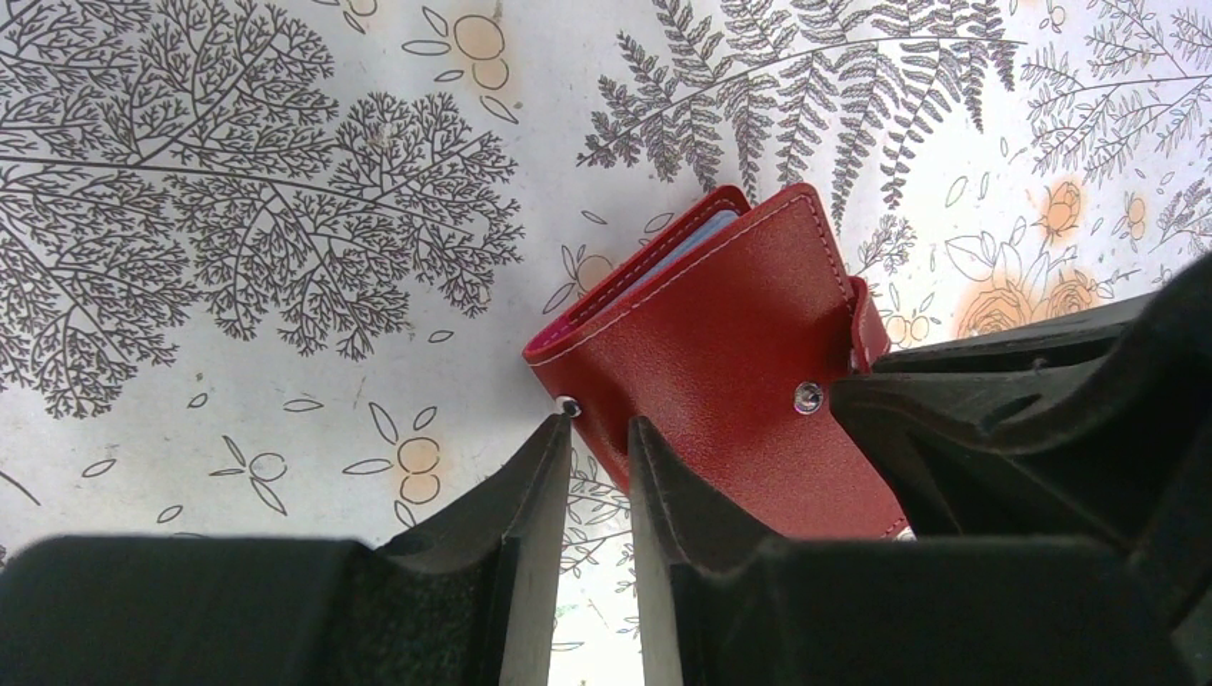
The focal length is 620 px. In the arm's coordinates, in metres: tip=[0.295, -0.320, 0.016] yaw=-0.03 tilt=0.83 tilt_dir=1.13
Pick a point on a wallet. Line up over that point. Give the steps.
Wallet: pixel (709, 342)
Where the gripper would land: (600, 426)
Gap right in the picture ≈ 0.025 m
Gap up in the picture ≈ 0.021 m
Picture right, in the arm's axes = (cos(yaw), sin(yaw)) = (cos(-0.03), sin(-0.03)) = (1.000, -0.030)
Picture up, in the arm's axes = (-sin(yaw), cos(yaw)) = (0.030, 1.000)
Move = gap right × picture right + gap up × picture up = 0.025 × (1.000, -0.030) + 0.021 × (0.030, 1.000) = (0.026, 0.020) m
Goal = tip + move = (0.295, -0.320) + (0.026, 0.020) = (0.321, -0.300) m
Distance to move = √(0.026² + 0.020²) = 0.033 m
Lined up already (within 0.02 m)? 0.033 ≥ 0.02, so no
